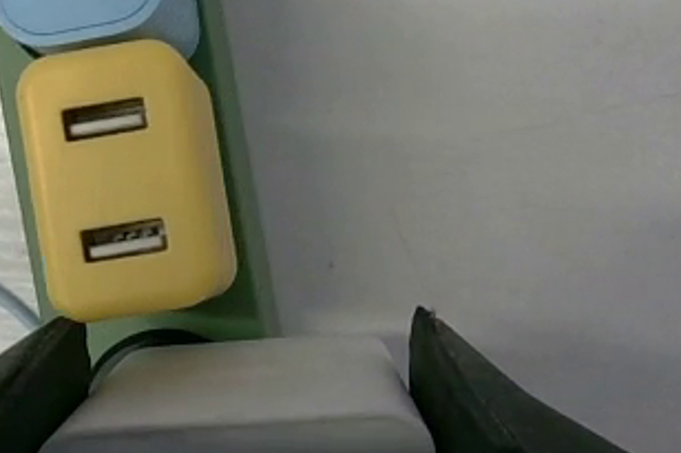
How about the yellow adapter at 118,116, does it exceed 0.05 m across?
Nope.

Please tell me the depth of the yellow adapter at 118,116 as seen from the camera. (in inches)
4.6 in.

